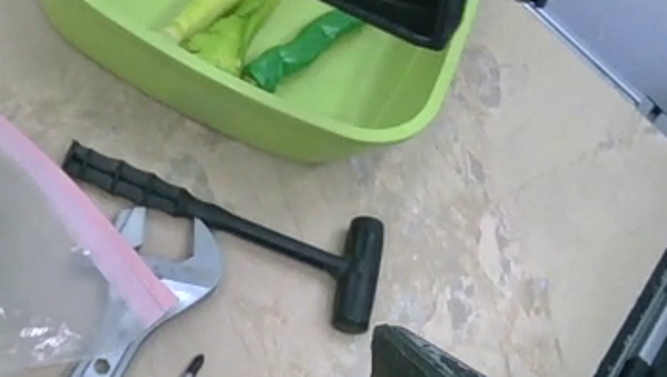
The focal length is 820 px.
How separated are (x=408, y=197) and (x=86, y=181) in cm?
22.3

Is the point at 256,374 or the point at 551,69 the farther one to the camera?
the point at 551,69

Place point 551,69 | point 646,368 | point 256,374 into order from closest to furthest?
point 256,374, point 646,368, point 551,69

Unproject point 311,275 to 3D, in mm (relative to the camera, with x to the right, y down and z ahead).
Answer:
(-16, 53, 514)

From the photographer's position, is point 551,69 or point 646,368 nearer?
point 646,368

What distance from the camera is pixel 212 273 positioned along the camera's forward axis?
46.6cm

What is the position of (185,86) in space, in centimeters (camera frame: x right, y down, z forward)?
(-8.7, -5.9, 47.4)

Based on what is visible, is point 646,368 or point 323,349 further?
point 646,368

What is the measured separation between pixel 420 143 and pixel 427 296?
0.12 metres

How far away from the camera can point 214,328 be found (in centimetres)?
46.8

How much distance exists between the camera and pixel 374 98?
0.58 meters

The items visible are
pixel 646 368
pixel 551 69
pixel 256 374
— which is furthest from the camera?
pixel 551 69

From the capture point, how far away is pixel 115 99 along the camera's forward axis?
504 millimetres

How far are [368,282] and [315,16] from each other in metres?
0.21

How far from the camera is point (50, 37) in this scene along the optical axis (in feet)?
1.65

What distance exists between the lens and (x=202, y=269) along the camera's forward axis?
1.523ft

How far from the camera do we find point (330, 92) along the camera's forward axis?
0.58 metres

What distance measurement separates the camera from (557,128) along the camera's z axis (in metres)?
0.68

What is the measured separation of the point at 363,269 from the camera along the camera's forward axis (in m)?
0.51

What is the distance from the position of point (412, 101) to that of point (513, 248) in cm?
13.7

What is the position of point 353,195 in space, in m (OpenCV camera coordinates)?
(0.010, 0.005, 0.556)

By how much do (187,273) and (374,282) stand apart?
116 mm

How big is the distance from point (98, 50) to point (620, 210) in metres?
0.41
